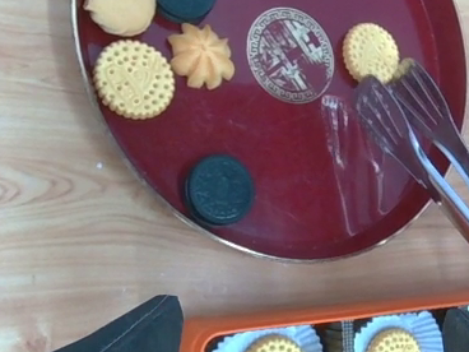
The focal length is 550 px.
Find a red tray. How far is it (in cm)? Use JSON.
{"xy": [340, 199], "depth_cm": 41.7}
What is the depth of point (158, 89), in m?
0.34
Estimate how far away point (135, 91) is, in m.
0.34
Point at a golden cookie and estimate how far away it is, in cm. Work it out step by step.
Location: (131, 75)
Endpoints: (117, 113), (150, 47)
Span in pixels = √((150 - 117)² + (113 - 47)²) = 74 px
True span ≈ 4.7 cm
Distance from the camera = focal length × true span / span in pixels = 550 × 4.7 / 74 = 34.9 cm
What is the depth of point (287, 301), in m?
0.40
